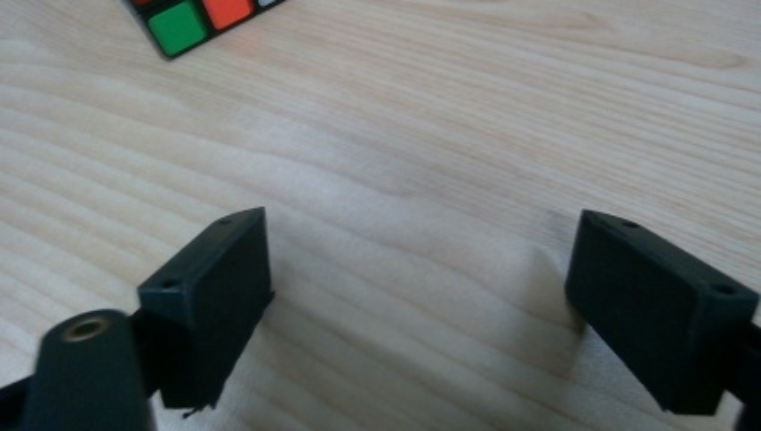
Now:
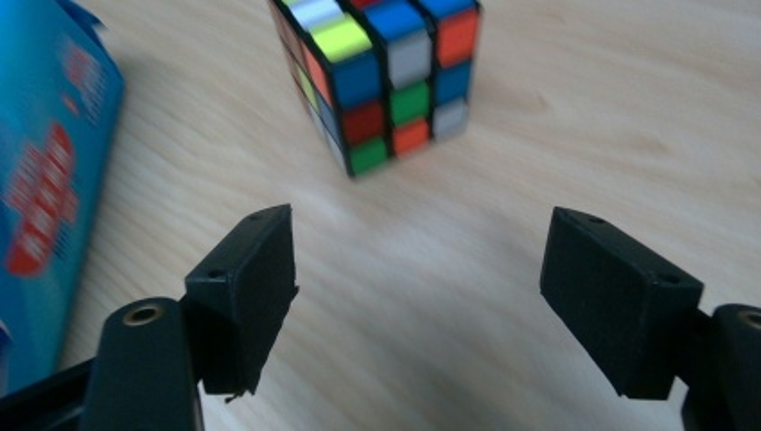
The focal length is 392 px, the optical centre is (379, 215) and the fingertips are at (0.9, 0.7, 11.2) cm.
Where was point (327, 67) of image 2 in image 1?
out of view
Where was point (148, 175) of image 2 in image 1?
out of view
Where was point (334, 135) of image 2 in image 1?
[131, 10]
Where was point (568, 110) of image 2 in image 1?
out of view
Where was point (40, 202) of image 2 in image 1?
out of view
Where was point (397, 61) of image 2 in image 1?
out of view
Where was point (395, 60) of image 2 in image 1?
out of view
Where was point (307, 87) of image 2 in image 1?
out of view
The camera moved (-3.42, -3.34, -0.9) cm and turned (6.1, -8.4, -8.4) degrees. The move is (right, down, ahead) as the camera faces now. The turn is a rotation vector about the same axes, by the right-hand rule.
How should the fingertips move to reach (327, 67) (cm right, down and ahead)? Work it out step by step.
In image 1: out of view, so can't triangulate
Depth ≈ 11.8 cm
Right of the camera = (x − centre x) × depth ÷ focal length = (327 − 379) × 11.8 ÷ 392 = -1.6 cm
Down from the camera = (y − centre y) × depth ÷ focal length = (67 − 215) × 11.8 ÷ 392 = -4.5 cm
Offset = (right, down, depth) − fingertips = (-1.6, -4.5, 11.8) − (0.9, 0.7, 11.2) = (-2.5, -5.2, 0.6) cm
Between the fingers? no
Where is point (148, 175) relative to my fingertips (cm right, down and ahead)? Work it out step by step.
In image 1: out of view, so can't triangulate
Depth ≈ 16.9 cm
Right of the camera = (x − centre x) × depth ÷ focal length = (148 − 379) × 16.9 ÷ 392 = -10.0 cm
Down from the camera = (y − centre y) × depth ÷ focal length = (175 − 215) × 16.9 ÷ 392 = -1.7 cm
Offset = (right, down, depth) − fingertips = (-10.0, -1.7, 16.9) − (0.9, 0.7, 11.2) = (-10.9, -2.4, 5.7) cm
Between the fingers? no
